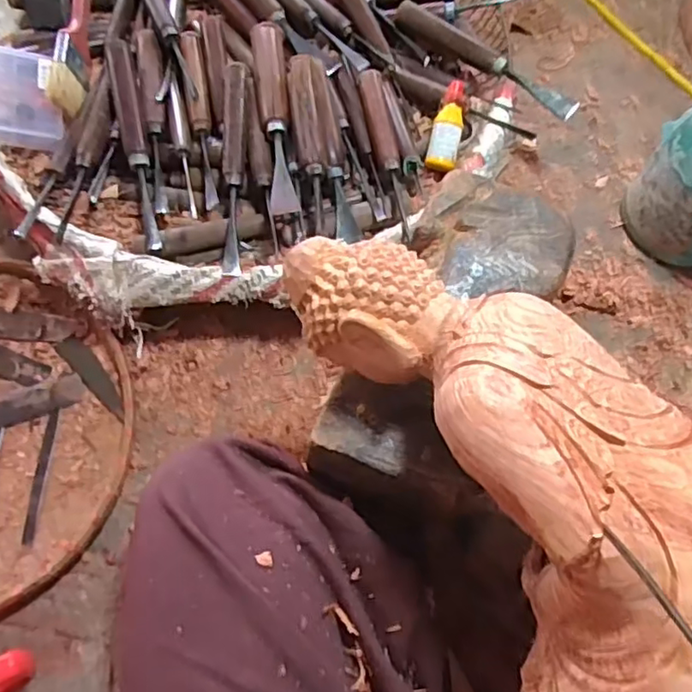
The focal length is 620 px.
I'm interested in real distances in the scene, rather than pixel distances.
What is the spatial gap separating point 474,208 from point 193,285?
0.217 metres

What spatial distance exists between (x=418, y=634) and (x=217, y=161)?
14.71 inches

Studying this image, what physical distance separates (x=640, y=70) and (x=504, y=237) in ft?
1.291

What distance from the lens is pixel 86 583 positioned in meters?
0.467

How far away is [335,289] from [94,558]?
1.022ft

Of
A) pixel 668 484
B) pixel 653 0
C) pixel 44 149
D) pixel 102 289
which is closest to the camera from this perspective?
pixel 668 484

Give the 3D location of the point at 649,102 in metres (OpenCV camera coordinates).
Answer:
(0.311, -0.250, 0.639)

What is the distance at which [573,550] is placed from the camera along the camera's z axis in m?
0.244

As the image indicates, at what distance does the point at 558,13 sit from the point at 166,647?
27.14 inches

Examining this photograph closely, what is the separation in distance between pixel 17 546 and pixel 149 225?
0.263 m

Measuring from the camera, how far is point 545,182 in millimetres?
597

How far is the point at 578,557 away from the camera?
0.800 ft

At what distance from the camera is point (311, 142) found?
1.604ft

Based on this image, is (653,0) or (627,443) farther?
(653,0)

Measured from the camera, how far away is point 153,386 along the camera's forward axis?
51.6cm

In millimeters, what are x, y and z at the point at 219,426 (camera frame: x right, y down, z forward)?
(-103, 66, 508)

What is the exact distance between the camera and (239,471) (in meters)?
0.378

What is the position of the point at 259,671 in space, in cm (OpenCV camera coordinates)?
(-4.5, 16.8, 32.1)

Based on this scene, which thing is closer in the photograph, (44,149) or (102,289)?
(102,289)

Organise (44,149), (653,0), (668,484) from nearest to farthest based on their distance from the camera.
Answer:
(668,484) < (44,149) < (653,0)

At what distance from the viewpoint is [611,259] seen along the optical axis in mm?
568

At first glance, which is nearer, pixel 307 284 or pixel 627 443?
pixel 627 443

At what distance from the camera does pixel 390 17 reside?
584 mm
